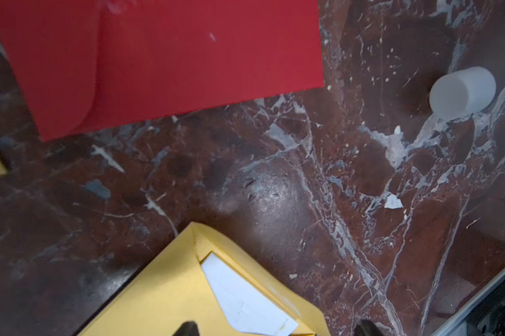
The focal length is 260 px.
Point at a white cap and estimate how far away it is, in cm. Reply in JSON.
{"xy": [462, 93], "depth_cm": 13.9}
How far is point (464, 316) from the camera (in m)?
0.253
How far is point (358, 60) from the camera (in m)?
0.130
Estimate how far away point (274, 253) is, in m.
0.140
